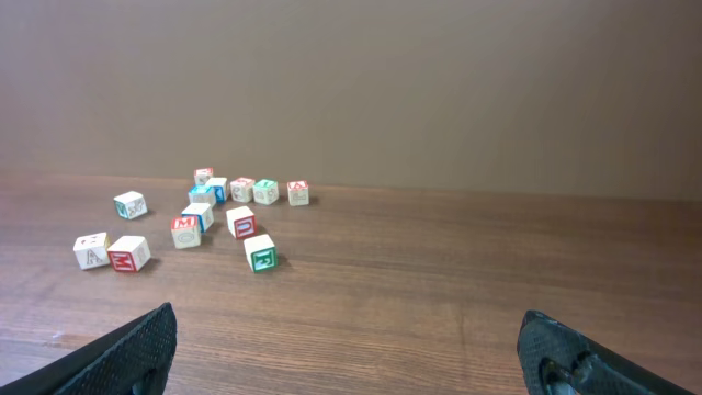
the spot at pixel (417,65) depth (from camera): 21 inches
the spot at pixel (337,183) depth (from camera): 25 inches
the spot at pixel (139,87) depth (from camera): 24 inches
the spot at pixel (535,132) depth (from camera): 22 inches
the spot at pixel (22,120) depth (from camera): 26 inches
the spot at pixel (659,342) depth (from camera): 13 inches
